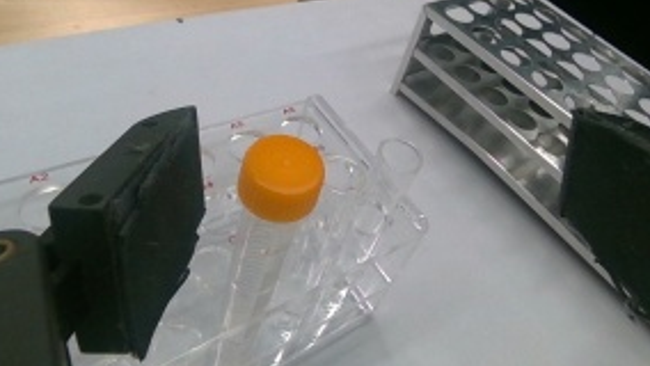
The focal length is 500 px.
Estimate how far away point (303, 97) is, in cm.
33.5
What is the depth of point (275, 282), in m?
0.152
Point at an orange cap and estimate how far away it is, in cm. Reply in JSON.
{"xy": [282, 168], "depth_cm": 12.3}
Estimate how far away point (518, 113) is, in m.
0.293
